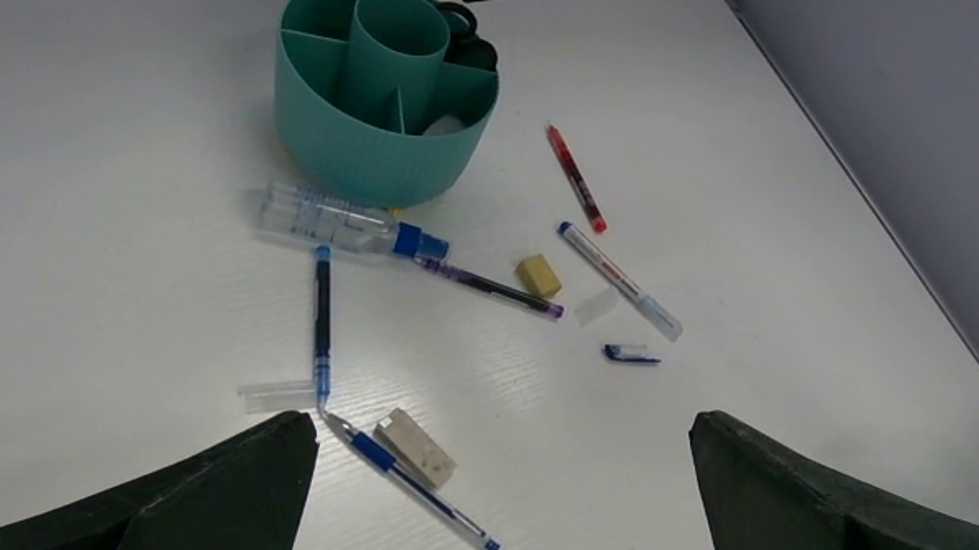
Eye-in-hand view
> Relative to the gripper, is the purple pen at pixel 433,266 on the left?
Yep
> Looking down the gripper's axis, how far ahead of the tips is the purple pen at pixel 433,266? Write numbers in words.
Twenty-six centimetres
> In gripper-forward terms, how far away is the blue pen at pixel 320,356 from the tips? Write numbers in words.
Seventeen centimetres
